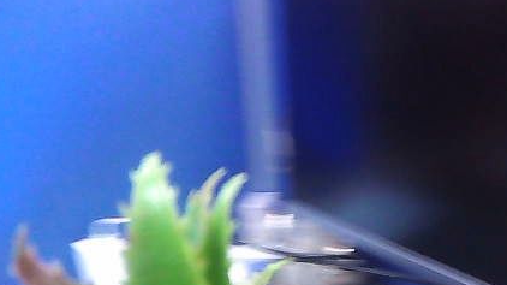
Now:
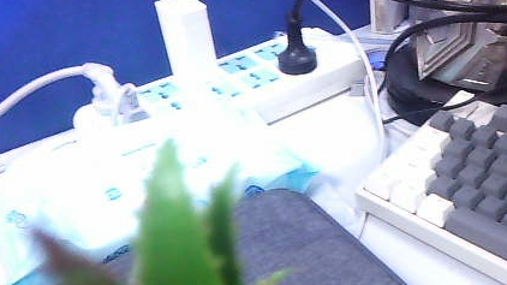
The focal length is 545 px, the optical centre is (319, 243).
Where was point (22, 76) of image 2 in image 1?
out of view
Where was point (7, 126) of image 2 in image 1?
out of view
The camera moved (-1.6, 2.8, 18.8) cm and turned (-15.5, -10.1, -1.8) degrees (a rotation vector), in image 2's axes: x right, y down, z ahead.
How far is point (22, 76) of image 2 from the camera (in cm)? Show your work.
Match in image 1: out of view, so can't triangulate
Depth by eye ≈ 48.7 cm
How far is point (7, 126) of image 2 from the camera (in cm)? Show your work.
Match in image 1: out of view, so can't triangulate
Depth by eye ≈ 50.1 cm
